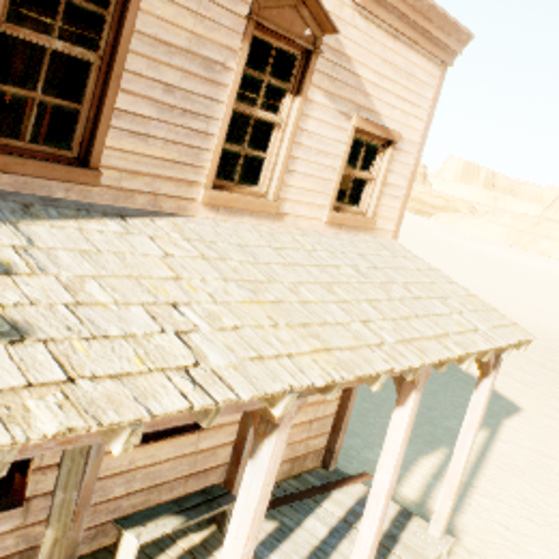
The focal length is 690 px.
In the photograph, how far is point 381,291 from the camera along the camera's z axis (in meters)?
7.52

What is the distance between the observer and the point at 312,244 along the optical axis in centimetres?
786

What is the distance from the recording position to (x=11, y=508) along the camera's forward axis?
609 cm

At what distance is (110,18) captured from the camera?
519 centimetres

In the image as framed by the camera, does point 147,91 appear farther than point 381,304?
No

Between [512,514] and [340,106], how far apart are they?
7.87 m

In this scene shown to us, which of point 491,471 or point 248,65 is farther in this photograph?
point 491,471

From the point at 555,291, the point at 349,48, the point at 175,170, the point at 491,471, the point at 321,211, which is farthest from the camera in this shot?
the point at 555,291

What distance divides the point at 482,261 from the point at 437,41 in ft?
193

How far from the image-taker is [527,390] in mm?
21038

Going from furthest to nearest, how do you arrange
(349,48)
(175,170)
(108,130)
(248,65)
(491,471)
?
(491,471) > (349,48) > (248,65) > (175,170) > (108,130)

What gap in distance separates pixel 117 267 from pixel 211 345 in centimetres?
90

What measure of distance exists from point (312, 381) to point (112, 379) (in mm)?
1608

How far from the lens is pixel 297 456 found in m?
10.0

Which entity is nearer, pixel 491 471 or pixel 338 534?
pixel 338 534

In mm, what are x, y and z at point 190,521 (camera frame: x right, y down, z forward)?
(-951, 2456, 7370)

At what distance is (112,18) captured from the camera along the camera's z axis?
17.0ft

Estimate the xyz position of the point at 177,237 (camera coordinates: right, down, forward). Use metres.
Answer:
(-0.89, -0.39, 5.88)

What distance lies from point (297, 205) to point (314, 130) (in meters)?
0.89

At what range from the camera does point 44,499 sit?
633cm

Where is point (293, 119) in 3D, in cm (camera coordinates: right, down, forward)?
(13, -177, 734)

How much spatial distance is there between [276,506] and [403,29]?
6.21 metres

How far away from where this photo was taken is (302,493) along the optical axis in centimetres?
960
